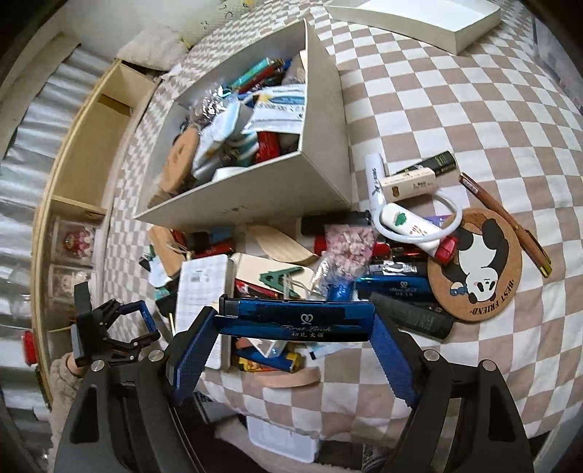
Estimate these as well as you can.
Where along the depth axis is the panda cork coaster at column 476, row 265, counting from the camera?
about 14.4 cm
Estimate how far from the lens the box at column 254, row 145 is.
about 21.5 cm
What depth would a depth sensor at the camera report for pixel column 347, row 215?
about 23.0 cm
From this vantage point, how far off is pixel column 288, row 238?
about 25.7 cm
